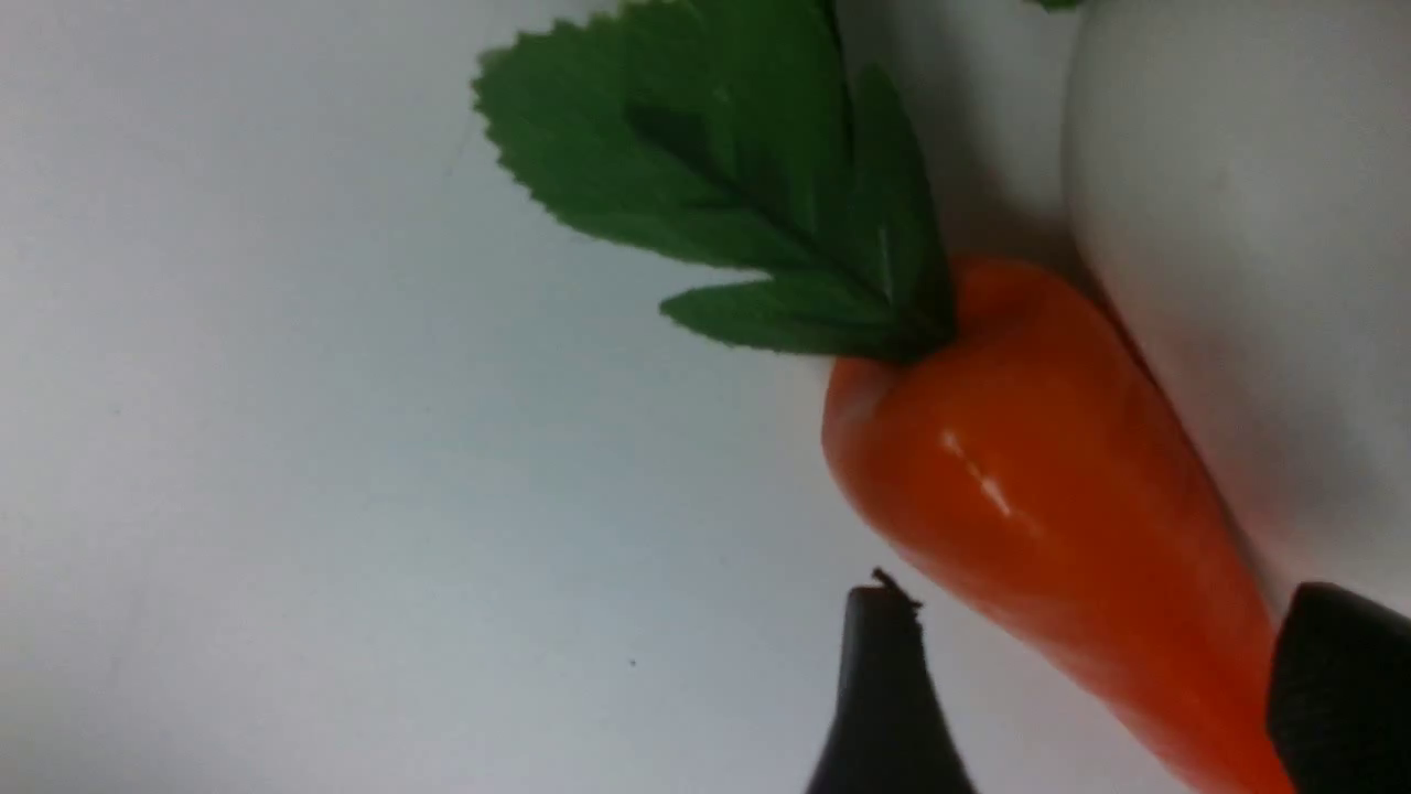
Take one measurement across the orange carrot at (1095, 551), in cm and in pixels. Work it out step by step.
Real size: about 3.5 cm
Endpoints: (1004, 628), (1201, 464)
Apparent size = sqrt((1201 - 1004)^2 + (628 - 464)^2) = 256 px
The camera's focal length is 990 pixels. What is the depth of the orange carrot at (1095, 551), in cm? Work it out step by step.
Distance from the camera = focal length * real size / apparent size = 990 * 3.5 / 256 = 13.5 cm
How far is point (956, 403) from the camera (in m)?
0.123
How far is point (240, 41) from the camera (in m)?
0.133
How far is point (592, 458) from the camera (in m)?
0.160
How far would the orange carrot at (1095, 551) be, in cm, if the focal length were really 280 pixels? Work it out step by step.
Distance from the camera = focal length * real size / apparent size = 280 * 3.5 / 256 = 3.8 cm
